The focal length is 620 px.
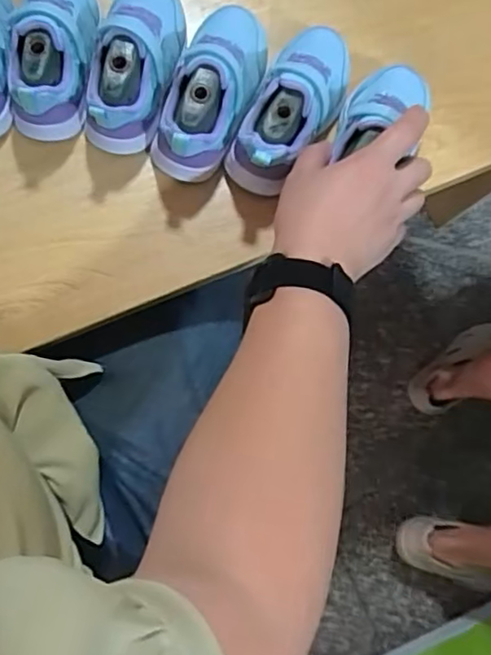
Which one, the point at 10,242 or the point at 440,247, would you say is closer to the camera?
the point at 10,242

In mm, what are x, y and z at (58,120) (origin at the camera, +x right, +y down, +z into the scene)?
(-150, -165, 473)

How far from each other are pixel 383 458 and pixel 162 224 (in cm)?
91.7

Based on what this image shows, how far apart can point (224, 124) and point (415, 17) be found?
22.8 centimetres

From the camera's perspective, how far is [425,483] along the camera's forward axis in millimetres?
1269

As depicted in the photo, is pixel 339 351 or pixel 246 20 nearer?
pixel 339 351

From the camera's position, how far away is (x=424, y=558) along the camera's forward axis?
115.7 centimetres

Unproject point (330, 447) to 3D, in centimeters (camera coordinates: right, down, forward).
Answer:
(4.2, 5.9, 33.0)

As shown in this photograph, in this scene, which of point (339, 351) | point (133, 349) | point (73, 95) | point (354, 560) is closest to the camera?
point (339, 351)

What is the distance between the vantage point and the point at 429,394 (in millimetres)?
1205

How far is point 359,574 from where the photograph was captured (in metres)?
1.24

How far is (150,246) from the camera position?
49.5cm

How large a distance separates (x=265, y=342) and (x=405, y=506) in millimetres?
978

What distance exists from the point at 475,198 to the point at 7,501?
3.514 ft

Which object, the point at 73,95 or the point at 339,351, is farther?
the point at 73,95

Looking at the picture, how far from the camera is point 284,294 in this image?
1.272 ft

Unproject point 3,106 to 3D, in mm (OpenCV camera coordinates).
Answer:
(-194, -176, 471)

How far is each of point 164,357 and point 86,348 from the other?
6.4 cm

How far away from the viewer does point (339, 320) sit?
0.37 m

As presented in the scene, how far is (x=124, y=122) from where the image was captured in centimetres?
45.4

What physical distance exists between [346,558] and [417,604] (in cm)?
14.8

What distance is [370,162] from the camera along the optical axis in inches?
16.66

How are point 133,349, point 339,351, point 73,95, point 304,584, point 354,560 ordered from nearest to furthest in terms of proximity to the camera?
point 304,584 < point 339,351 < point 73,95 < point 133,349 < point 354,560
